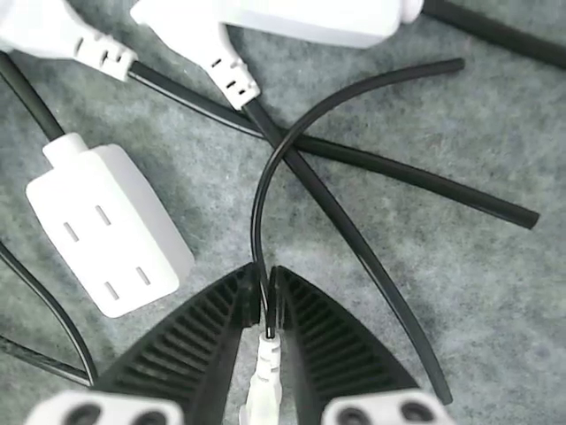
* **range to point <141, 156> (centimeters):** 13.7
* **depth of point <242, 83> (centimeters):** 12.2
* **farther one between point <311, 27> and point <542, 134>:** point <542, 134>
* **lens-to-point <553, 186> distance (centimeters):** 12.9
